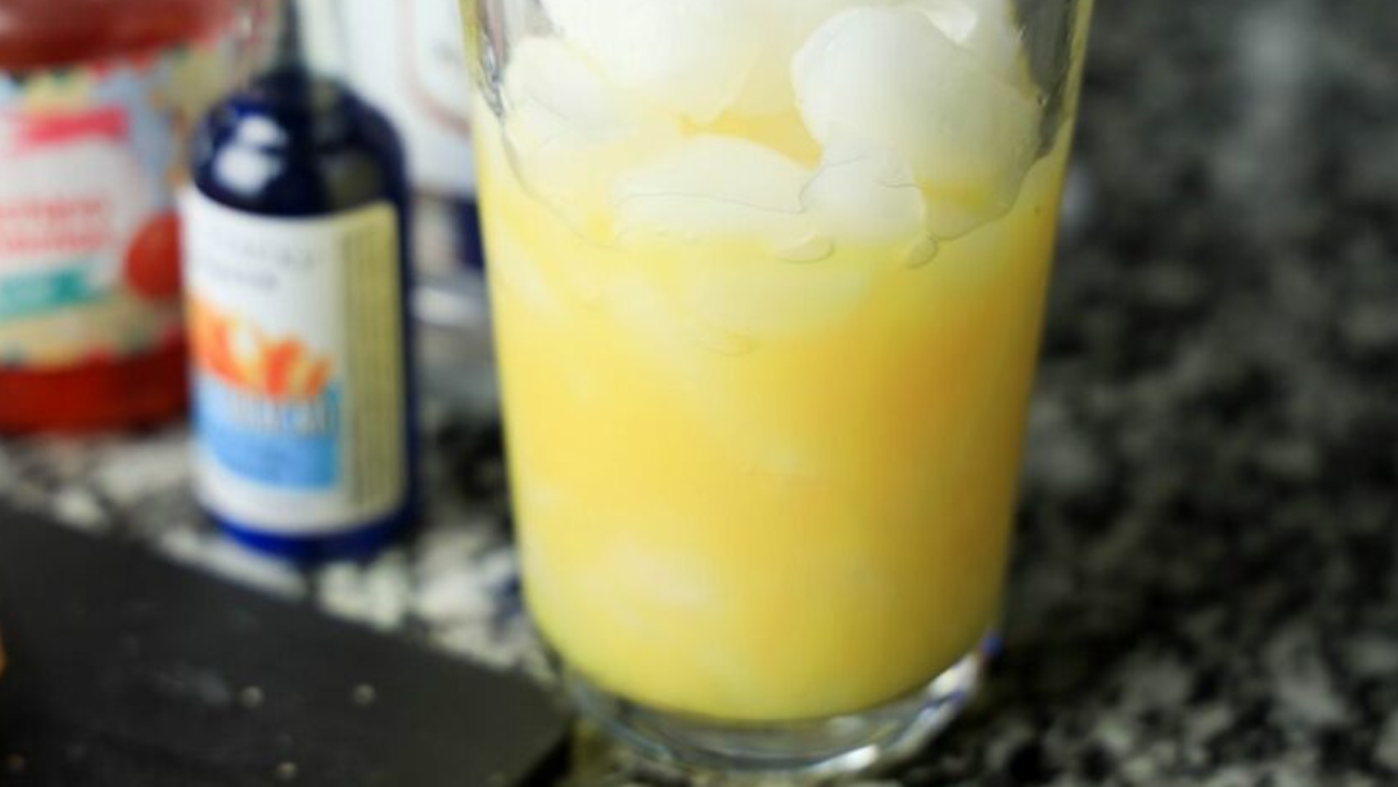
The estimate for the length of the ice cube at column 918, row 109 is 3 cm.
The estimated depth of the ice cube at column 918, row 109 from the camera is 43 cm.
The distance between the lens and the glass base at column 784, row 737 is 48 cm.
